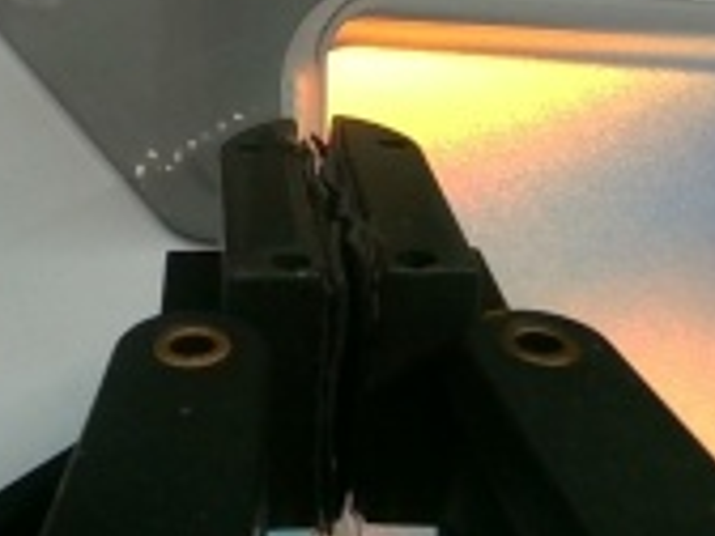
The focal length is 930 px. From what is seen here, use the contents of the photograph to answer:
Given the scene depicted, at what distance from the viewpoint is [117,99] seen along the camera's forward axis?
241 mm

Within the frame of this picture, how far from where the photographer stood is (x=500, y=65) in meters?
0.10

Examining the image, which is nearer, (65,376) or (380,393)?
(380,393)

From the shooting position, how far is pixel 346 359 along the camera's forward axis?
83 millimetres

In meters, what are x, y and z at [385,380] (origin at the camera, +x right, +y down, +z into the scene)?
(0.002, 0.009, 0.079)

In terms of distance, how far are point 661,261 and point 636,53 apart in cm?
2.4

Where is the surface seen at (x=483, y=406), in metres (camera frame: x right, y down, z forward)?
(0.009, 0.010, 0.070)

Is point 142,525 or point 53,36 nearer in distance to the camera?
point 142,525

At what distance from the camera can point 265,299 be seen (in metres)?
0.08

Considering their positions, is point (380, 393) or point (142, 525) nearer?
point (142, 525)

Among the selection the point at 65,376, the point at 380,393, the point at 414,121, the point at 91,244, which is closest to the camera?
the point at 380,393

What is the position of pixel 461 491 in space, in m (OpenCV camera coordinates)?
(0.008, 0.018, 0.080)

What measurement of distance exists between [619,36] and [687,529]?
0.218ft

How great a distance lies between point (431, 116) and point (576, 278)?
26mm

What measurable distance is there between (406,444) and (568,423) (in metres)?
0.02

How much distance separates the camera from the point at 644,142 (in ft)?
0.36

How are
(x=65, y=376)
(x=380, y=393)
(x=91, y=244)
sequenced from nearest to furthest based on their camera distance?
(x=380, y=393), (x=65, y=376), (x=91, y=244)

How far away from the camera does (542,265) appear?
4.34 inches

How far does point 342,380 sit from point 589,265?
0.129 feet

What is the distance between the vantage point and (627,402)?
0.222 feet

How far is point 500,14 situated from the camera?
104 mm

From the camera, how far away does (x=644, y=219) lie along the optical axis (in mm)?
110
